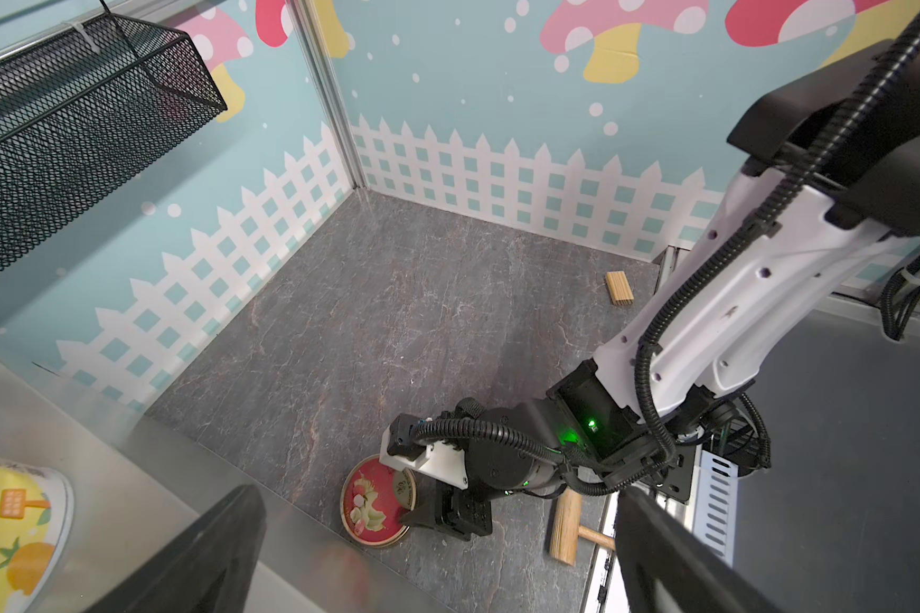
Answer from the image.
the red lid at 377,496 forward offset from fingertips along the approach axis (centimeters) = 24
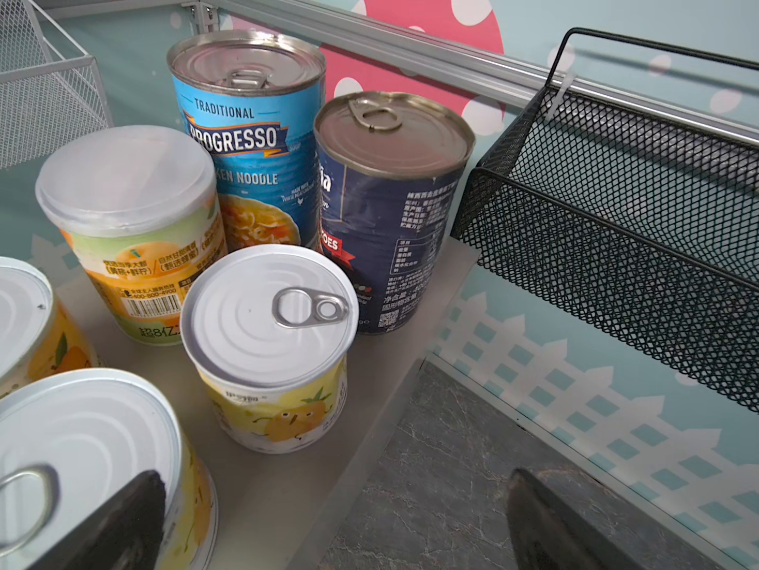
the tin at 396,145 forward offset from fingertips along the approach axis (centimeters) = 10
